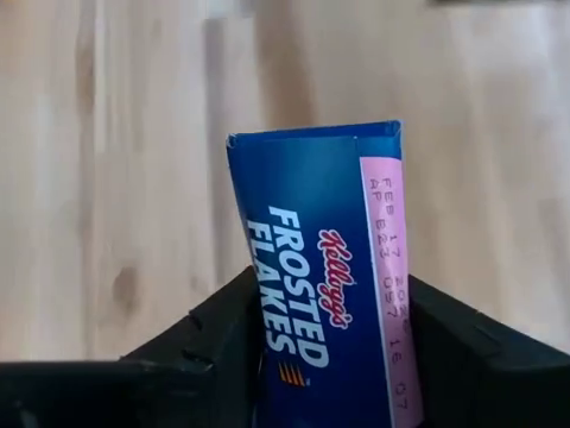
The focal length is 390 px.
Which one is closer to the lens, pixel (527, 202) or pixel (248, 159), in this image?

pixel (248, 159)

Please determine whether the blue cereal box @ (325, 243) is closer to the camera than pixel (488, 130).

yep

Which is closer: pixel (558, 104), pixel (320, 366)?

pixel (320, 366)

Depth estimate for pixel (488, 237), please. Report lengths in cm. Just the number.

30.3

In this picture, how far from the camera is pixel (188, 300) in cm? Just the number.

28.3

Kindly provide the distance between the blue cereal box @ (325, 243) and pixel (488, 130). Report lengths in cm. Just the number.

30.4

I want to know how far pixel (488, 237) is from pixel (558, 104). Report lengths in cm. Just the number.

14.0

